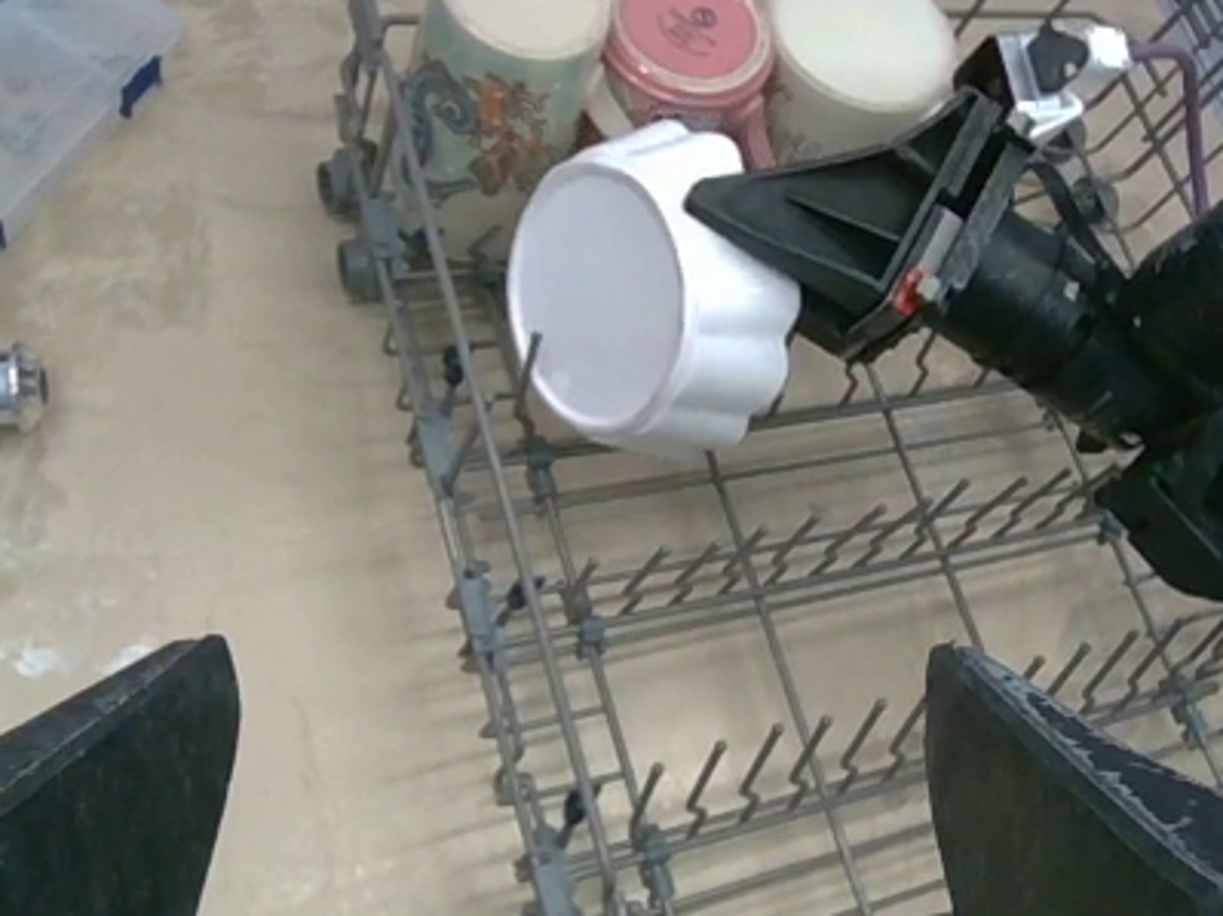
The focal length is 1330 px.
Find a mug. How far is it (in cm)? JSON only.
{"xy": [513, 29], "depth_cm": 53.8}
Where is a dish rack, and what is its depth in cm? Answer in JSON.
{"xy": [703, 605], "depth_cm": 65.1}
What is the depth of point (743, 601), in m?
0.664
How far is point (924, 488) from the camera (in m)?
0.726
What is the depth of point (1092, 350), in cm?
50.5
